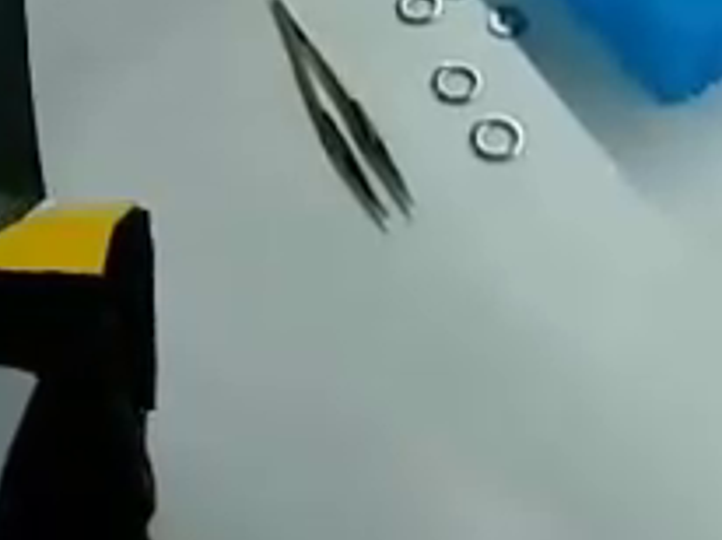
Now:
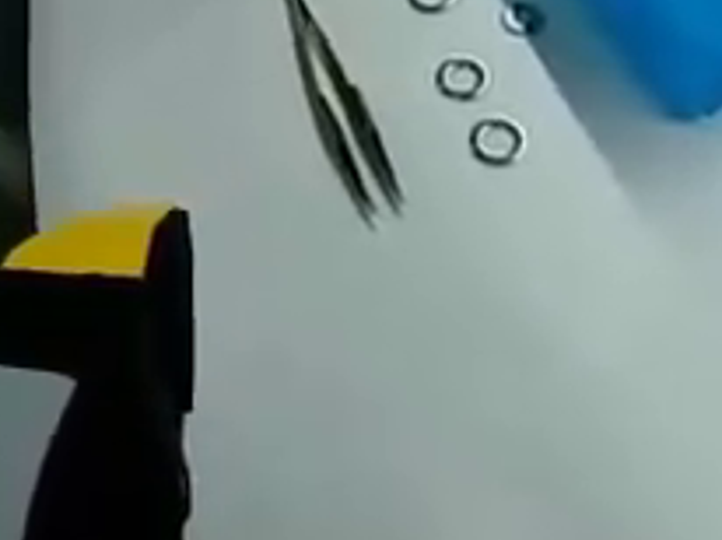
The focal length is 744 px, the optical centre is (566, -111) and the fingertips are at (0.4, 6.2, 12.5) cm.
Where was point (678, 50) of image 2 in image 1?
[660, 38]
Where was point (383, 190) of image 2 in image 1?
[393, 195]
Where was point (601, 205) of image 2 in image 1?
[600, 191]
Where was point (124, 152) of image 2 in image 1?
[131, 185]
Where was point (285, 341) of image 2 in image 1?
[299, 349]
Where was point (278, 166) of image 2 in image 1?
[284, 181]
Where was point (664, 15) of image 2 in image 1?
[644, 7]
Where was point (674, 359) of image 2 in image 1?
[687, 329]
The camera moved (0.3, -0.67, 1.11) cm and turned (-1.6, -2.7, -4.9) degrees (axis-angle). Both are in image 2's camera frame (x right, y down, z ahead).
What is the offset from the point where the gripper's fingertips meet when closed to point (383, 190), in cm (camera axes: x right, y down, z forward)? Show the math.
Same point in image 1: (393, 195)
Lens distortion: noticeable, but triangulation still works here
With the camera's turn undone = (393, 195) rotated by (1.6, 2.7, 4.9) degrees = (407, 154)
Shift in y = 154 - 190 = -36 px
Pixels from centre = 154 - (-111) = 265 px
Depth = (focal length × move down - pixels from centre × move ahead) / shift = (744 × (-0.67) - 265 × 1.11) / (-36) = (-498.48 - 294.15) / (-36) = -792.63 / (-36) = 22.0 cm
Right of the camera ≈ -5.9 cm
Down from the camera ≈ 9.6 cm
From the fingertips = (right, down, depth) - fingertips = (-5.9, 9.6, 22.0) - (0.4, 6.2, 12.5) = (-6.3, 3.4, 9.5) cm
Between the fingers? no
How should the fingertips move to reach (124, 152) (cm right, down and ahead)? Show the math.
Same point in image 1: (131, 185)
Lens distortion: too large to triangulate
Depth by eye ≈ 21.7 cm
Right of the camera ≈ -15.6 cm
Down from the camera ≈ 9.3 cm
From the fingertips = (right, down, depth) - fingertips = (-15.6, 9.3, 21.7) - (0.4, 6.2, 12.5) = (-16.0, 3.1, 9.2) cm
Between the fingers? no
